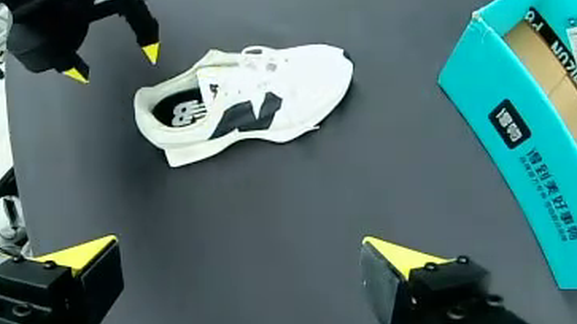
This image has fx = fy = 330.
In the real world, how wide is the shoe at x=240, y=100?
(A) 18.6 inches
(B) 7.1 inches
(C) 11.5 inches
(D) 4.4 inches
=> (D)
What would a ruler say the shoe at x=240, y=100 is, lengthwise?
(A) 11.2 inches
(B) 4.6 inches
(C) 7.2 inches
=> (A)
